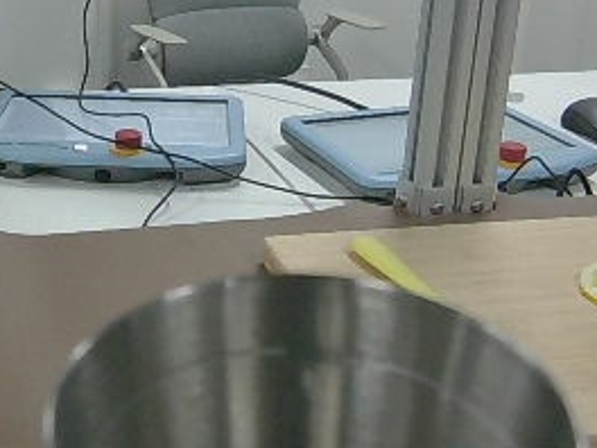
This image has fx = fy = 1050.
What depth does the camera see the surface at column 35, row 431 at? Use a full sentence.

The z-distance from the camera to the surface at column 35, row 431 is 50.2 cm.

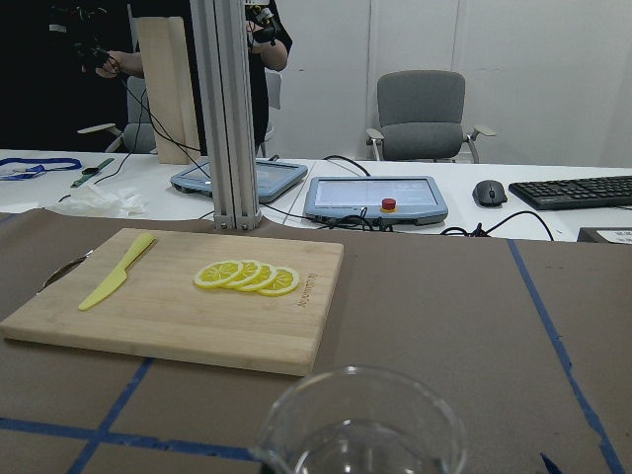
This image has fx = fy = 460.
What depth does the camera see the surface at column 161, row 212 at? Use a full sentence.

The z-distance from the camera to the surface at column 161, row 212 is 102.0 cm.

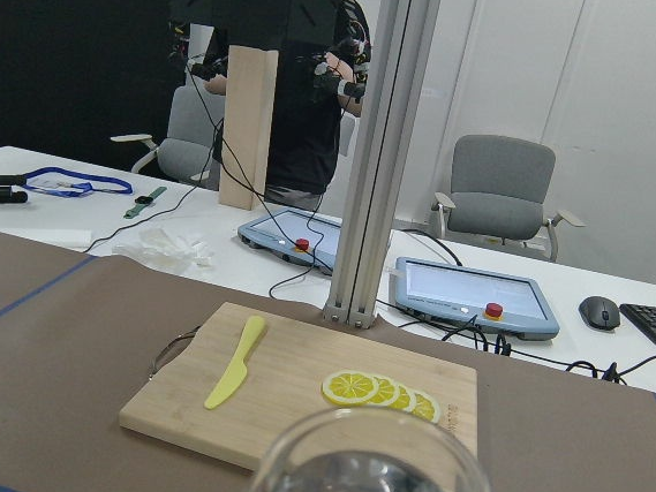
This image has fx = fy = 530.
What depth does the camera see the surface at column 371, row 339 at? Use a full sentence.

The z-distance from the camera to the surface at column 371, row 339 is 68.0 cm.

